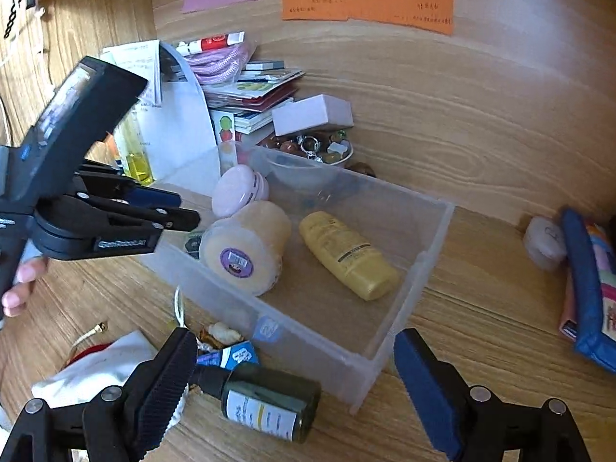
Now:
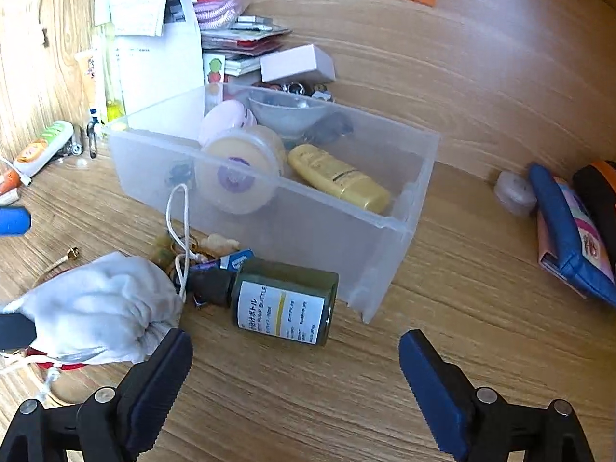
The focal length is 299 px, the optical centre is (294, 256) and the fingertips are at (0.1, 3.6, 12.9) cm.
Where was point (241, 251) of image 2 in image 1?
[242, 343]
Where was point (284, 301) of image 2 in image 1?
[262, 411]
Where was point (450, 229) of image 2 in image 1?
[464, 300]
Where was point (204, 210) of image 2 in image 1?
[214, 290]
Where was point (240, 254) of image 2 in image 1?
[241, 346]
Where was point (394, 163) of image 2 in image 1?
[409, 230]
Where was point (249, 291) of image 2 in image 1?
[234, 400]
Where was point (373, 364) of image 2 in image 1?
[350, 455]
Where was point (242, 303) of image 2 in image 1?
[229, 407]
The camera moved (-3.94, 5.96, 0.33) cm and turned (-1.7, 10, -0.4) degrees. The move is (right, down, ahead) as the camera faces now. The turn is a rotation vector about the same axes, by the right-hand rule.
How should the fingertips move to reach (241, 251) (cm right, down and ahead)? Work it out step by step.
Match in image 1: (242, 343)
Lens distortion: small
Without the rotation = (242, 343) rotated by (1.7, -10, 0.4) degrees = (186, 337)
Parallax in y = 337 − 251 = 86 px
Pixels from centre = 337 − 256 = 81 px
Depth = (focal length × move down − pixels from centre × move ahead) / parallax = (299 × 5.96 − 81 × 0.33) / 86 = (1782.04 − 26.73) / 86 = 1755.31 / 86 = 20.4 cm
Right of the camera = (x − centre x) × depth / focal length = (241 − 294) × 20.4 / 299 = -3.6 cm
Down from the camera = (y − centre y) × depth / focal length = (251 − 256) × 20.4 / 299 = -0.3 cm
From the fingertips = (right, down, depth) − fingertips = (-3.6, -0.3, 20.4) − (0.1, 3.6, 12.9) = (-3.7, -3.9, 7.5) cm
Between the fingers? no
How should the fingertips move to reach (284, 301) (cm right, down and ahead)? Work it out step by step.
Match in image 1: (262, 411)
Lens distortion: too large to triangulate
Depth by eye ≈ 14.3 cm
Right of the camera = (x − centre x) × depth / focal length = (284 − 294) × 14.3 / 299 = -0.5 cm
Down from the camera = (y − centre y) × depth / focal length = (301 − 256) × 14.3 / 299 = 2.2 cm
From the fingertips = (right, down, depth) − fingertips = (-0.5, 2.2, 14.3) − (0.1, 3.6, 12.9) = (-0.6, -1.4, 1.4) cm
Between the fingers? no
